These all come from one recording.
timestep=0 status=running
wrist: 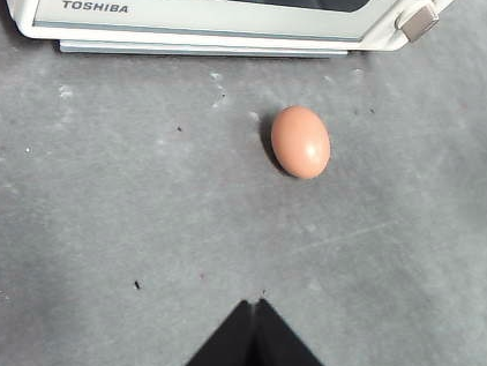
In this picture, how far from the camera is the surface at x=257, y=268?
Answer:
Roughly 14.1 in
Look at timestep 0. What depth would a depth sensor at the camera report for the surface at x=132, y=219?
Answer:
Roughly 12.9 in
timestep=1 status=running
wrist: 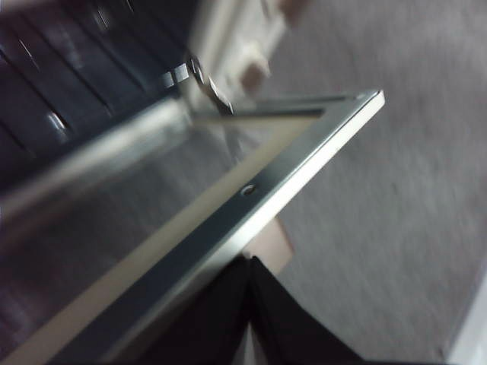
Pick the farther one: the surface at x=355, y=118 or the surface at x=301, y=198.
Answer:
The surface at x=301, y=198
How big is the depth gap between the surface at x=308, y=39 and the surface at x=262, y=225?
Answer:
Roughly 12.1 in
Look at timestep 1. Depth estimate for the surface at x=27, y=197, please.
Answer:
Roughly 9.8 in
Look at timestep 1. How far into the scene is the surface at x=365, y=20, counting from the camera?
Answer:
Roughly 18.5 in
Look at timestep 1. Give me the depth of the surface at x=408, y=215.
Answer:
Roughly 14.2 in
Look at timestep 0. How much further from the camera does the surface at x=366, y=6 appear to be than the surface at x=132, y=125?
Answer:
Roughly 3.1 in
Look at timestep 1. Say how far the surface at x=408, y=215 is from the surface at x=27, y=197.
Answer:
Roughly 13.5 in
